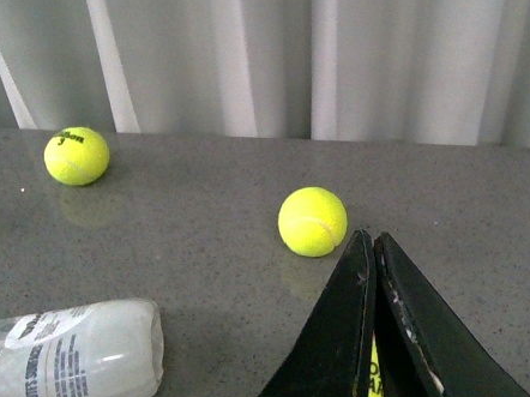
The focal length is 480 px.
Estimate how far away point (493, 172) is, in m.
0.619
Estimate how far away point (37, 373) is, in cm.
29.0
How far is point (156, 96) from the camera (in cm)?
66.1
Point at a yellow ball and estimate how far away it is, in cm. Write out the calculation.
Position in the image: (312, 216)
Opposite edges: (278, 221), (347, 221)
Size in pixels = 347 - 278 = 69 px
Actual size ≈ 6.6 cm
Distance = focal length · actual size / size in pixels = 480 · 6.6 / 69 = 45.9 cm
